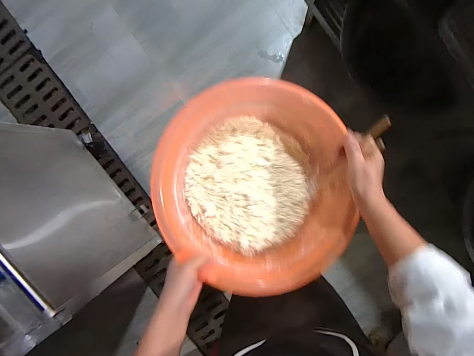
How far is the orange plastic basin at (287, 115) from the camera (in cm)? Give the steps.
Edge pixels: (254, 77), (254, 296)
Physical span ≈ 43.3 cm
Span in the image = 296 − 77 = 219 px
Focal length ≈ 250 px
Depth = focal length × physical span / span in the image = 250 × 43.3 / 219 = 49.4 cm
